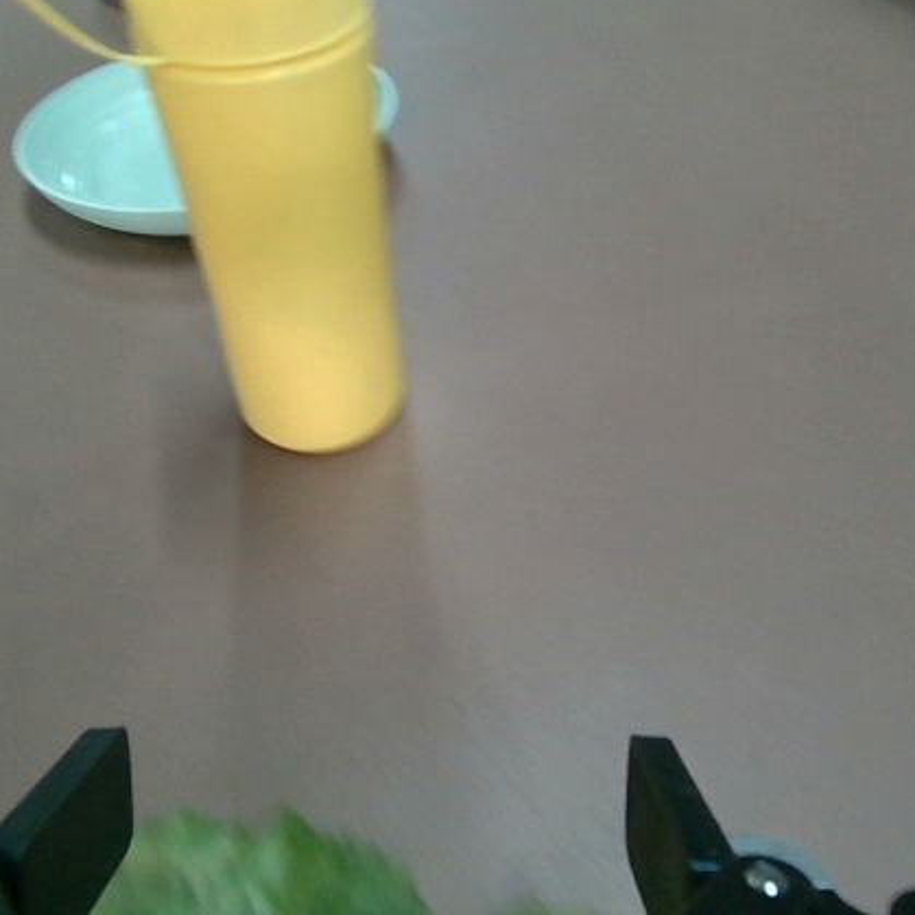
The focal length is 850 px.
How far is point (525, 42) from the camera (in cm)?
56.1
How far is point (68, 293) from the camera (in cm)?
38.7
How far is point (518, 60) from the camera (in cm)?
54.2
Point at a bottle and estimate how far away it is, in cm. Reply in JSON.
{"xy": [254, 16], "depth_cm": 19.8}
